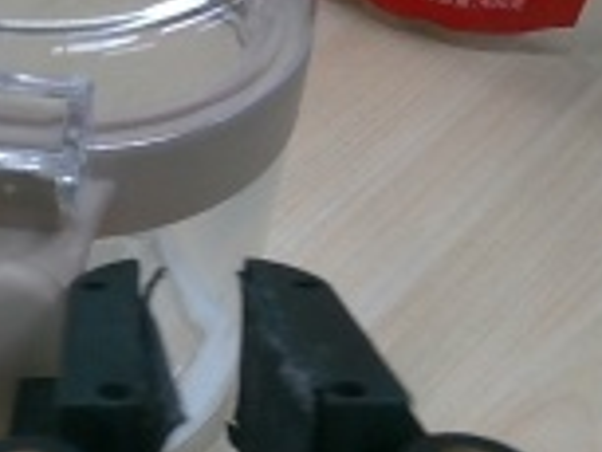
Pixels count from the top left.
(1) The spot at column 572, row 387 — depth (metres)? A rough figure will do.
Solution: 0.22 metres.
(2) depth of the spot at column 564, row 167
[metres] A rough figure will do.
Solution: 0.28 metres.
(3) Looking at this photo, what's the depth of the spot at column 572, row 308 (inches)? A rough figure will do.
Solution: 9 inches.
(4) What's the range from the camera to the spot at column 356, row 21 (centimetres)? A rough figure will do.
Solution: 32 centimetres.
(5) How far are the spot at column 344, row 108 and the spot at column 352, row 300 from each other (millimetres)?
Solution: 82 millimetres.
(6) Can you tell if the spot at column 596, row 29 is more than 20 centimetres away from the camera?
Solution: Yes.
